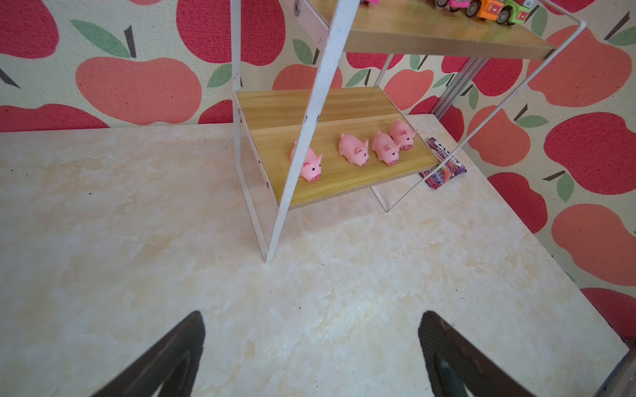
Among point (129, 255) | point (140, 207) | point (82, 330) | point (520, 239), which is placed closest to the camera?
point (82, 330)

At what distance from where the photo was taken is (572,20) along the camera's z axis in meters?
0.515

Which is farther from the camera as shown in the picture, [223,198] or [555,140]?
[555,140]

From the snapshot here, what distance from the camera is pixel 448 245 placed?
19.51 inches

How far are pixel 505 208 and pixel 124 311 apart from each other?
85.1 centimetres

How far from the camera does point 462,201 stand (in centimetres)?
58.5

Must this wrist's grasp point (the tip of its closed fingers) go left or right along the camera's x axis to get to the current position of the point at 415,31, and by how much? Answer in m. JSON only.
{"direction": "right", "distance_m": 0.068}

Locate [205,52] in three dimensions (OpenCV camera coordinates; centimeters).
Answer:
(-19.9, -24.4, 41.1)

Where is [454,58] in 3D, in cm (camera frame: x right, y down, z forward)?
(42.6, -38.1, 67.0)

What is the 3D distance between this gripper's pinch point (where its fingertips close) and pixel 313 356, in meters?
0.286

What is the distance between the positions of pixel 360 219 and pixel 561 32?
2.122 ft

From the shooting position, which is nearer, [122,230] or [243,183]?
[122,230]

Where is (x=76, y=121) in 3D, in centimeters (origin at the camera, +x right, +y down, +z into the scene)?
(-44.0, -12.4, 41.3)

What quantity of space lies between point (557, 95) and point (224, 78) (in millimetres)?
798

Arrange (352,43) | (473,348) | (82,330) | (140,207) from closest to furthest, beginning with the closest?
(473,348) → (352,43) → (82,330) → (140,207)

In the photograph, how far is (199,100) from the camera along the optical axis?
47.3cm

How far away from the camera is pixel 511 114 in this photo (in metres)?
0.642

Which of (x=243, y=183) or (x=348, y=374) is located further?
(x=243, y=183)

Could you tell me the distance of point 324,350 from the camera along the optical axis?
330mm

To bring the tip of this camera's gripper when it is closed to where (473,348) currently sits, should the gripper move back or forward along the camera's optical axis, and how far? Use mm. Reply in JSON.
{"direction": "back", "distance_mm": 24}

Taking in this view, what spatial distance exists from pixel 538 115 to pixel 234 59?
0.764 m

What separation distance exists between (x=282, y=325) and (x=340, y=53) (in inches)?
13.34

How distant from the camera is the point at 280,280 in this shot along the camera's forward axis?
0.367 meters

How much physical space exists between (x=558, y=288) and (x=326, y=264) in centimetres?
55.4

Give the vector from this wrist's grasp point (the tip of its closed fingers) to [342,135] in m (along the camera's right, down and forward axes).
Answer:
(0.042, -0.128, 0.218)

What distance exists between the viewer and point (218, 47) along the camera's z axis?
1.355ft

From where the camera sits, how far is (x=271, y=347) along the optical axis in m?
0.316
